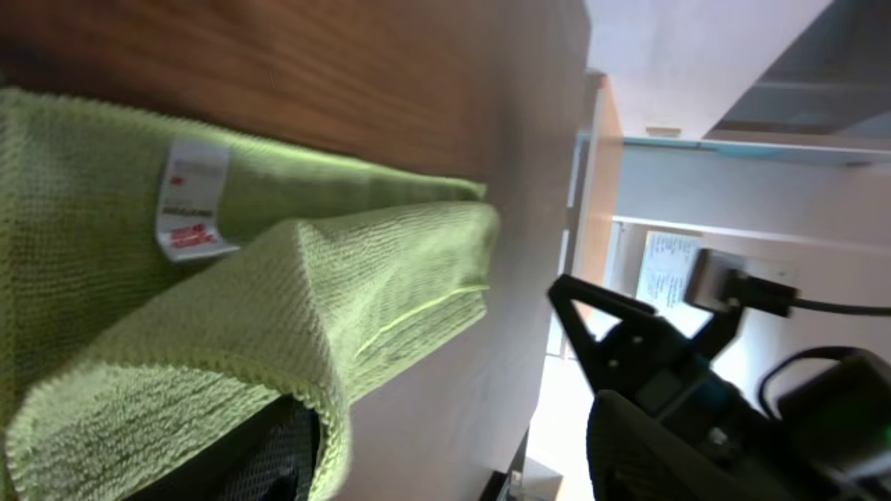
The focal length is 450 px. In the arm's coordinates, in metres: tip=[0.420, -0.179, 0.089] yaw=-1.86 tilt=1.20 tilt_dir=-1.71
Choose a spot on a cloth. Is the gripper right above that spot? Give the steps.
Cloth: at (153, 347)
Going straight down, the gripper lands at: (126, 325)
Offset right in the image: about -0.018 m, after correcting for the viewing angle (in raw pixels, the point is right of the landing spot)
Offset up in the image: about 0.011 m, after correcting for the viewing angle (in raw pixels, the point is below the landing spot)
Image right, in the arm's axes = (cos(yaw), sin(yaw)) = (cos(-1.86), sin(-1.86)) = (-0.285, -0.958)
Image up, in the arm's axes = (-sin(yaw), cos(yaw)) = (0.958, -0.285)
Move = offset right * image right + offset up * image up = -0.018 * (-0.285, -0.958) + 0.011 * (0.958, -0.285) = (0.016, 0.014) m
New position = tip + move = (0.420, -0.179) + (0.016, 0.014) = (0.436, -0.165) m
Length of the move = sqrt(0.016^2 + 0.014^2) = 0.021 m
Lined up (within 0.02 m)? 0.021 >= 0.02, so no
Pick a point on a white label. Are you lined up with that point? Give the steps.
White label: at (187, 234)
Going straight down, the gripper lands at: (126, 325)
Offset right in the image: about 0.023 m
Offset up in the image: about 0.021 m
Image right, in the arm's axes = (cos(yaw), sin(yaw)) = (cos(-1.86), sin(-1.86)) = (-0.285, -0.958)
Image up, in the arm's axes = (-sin(yaw), cos(yaw)) = (0.958, -0.285)
Move = offset right * image right + offset up * image up = 0.023 * (-0.285, -0.958) + 0.021 * (0.958, -0.285) = (0.014, -0.028) m
New position = tip + move = (0.420, -0.179) + (0.014, -0.028) = (0.434, -0.207) m
Length of the move = sqrt(0.014^2 + (-0.028)^2) = 0.031 m
Lined up (within 0.02 m)? 0.031 >= 0.02, so no
